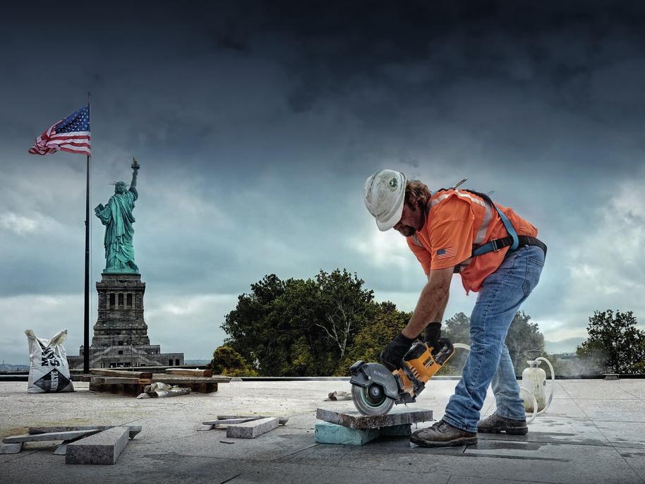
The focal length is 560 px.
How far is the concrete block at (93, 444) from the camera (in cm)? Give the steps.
Edges: (66, 446), (127, 445)
Actual size ≈ 32.5 cm
Apparent size = √((127 − 66)² + (446 − 445)²) = 61 px
Distance = focal length × actual size / apparent size = 560 × 32.5 / 61 = 298.4 cm
